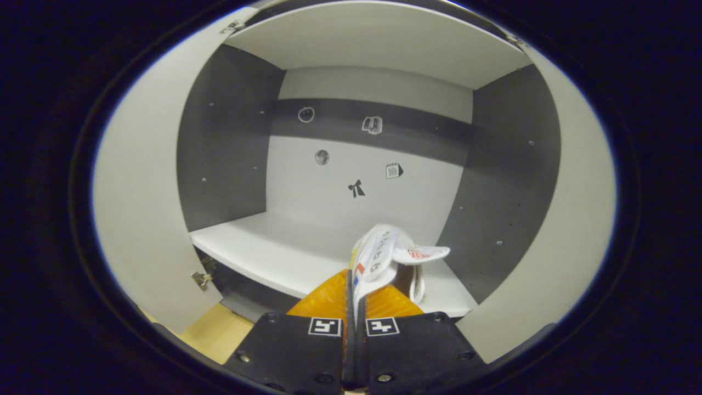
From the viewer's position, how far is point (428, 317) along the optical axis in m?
0.063

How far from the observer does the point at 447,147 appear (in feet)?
1.122

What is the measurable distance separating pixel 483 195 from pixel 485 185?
20 millimetres

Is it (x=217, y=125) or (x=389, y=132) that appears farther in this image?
(x=389, y=132)

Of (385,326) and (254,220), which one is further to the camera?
(254,220)

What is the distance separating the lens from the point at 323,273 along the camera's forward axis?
0.236 meters

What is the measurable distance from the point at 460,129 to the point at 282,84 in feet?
1.556

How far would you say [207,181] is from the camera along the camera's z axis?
0.240 meters

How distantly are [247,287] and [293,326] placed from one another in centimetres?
41.4

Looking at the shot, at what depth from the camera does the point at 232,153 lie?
0.947ft

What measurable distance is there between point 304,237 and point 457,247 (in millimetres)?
324

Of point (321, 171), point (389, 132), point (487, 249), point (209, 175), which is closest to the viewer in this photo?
point (487, 249)

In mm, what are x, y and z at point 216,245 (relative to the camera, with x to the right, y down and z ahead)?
(-226, 82, 219)

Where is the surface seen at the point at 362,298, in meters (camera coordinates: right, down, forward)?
(0.007, 0.072, 0.099)

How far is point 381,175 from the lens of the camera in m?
0.397

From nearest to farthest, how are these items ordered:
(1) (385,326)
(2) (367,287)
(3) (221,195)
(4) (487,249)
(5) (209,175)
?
(1) (385,326)
(2) (367,287)
(4) (487,249)
(5) (209,175)
(3) (221,195)

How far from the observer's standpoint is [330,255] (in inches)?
11.87

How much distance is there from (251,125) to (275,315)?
407 millimetres

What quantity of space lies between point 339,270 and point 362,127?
0.335 metres

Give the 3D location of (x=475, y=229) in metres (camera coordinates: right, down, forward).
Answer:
(0.217, 0.054, 0.250)

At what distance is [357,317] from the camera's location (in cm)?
7.6

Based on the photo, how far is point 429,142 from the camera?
1.141 feet

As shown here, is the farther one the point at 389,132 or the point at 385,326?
the point at 389,132
